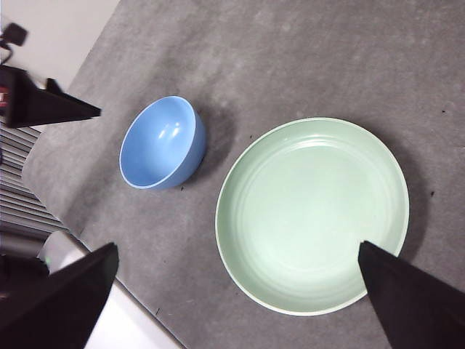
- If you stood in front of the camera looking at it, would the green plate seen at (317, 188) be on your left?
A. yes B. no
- A
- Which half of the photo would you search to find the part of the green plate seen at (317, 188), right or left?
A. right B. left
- A
